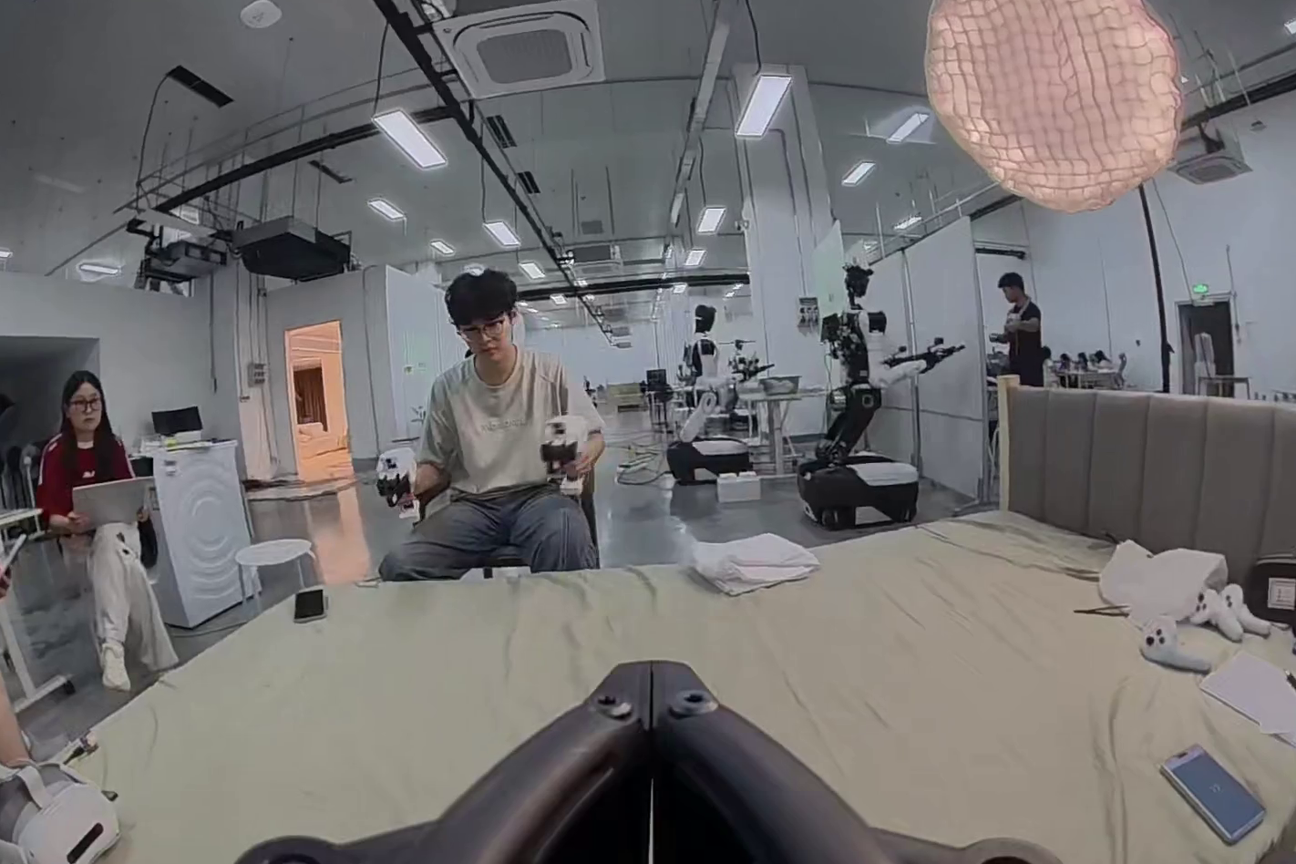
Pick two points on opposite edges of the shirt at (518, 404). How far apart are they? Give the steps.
Real size ≈ 50.8 cm
Edge pixels: (444, 473), (561, 366)
Size in the image = sqrt((561 - 444)^2 + (473 - 366)^2) = 159 px
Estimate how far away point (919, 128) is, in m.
6.23
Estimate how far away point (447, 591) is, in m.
1.12
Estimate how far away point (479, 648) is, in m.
0.84
